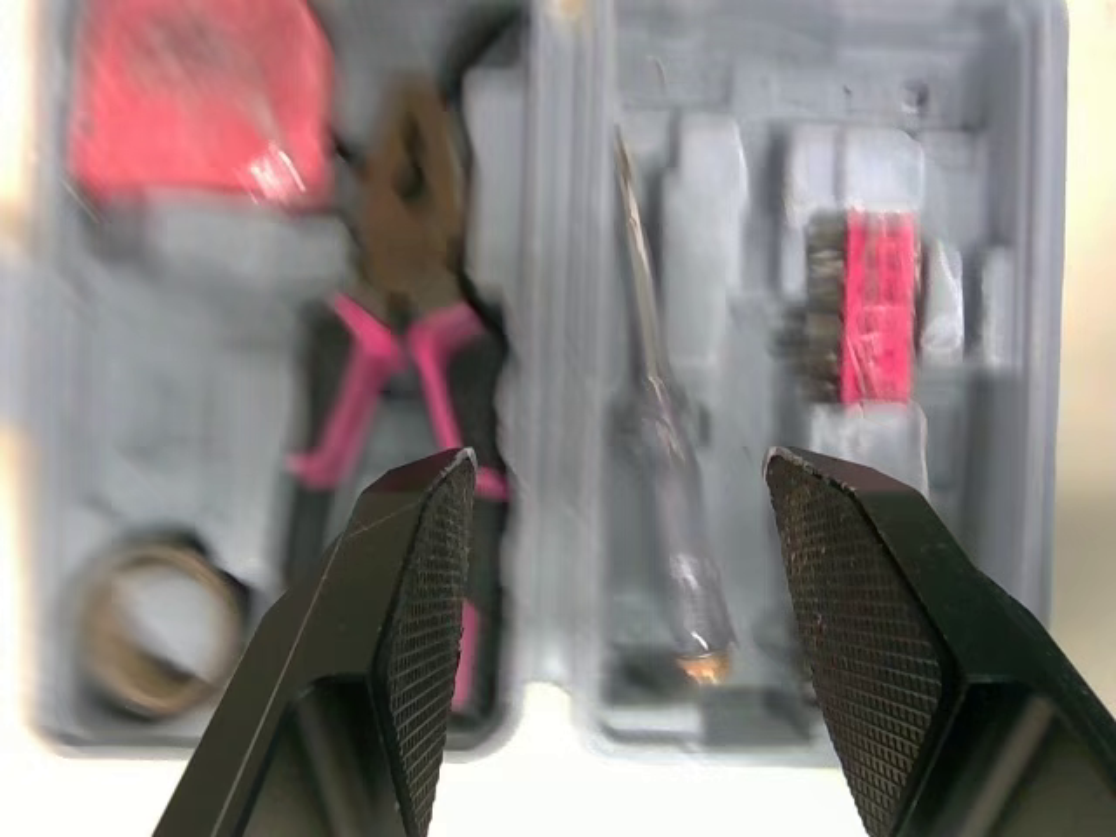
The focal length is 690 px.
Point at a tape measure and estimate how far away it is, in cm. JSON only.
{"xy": [201, 96], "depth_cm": 15.7}
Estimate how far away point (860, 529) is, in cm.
7.5
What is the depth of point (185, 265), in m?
0.165
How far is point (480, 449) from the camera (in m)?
0.165
